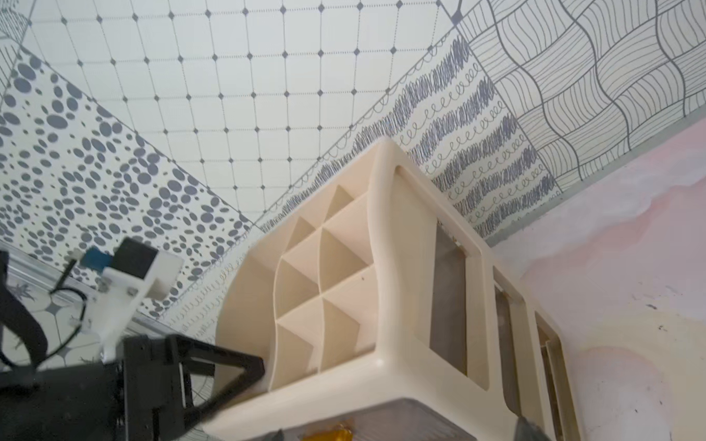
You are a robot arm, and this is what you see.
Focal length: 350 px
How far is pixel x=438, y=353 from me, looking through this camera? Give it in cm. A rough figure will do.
The depth is 20 cm.

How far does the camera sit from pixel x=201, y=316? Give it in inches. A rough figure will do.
Approximately 31 in.

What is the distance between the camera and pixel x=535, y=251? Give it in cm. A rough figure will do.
Close to 45 cm.

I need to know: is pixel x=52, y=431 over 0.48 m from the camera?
No.

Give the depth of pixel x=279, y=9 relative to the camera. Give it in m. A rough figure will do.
About 0.43 m from the camera.

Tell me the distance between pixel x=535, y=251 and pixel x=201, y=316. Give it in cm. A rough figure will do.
I'd say 67 cm.

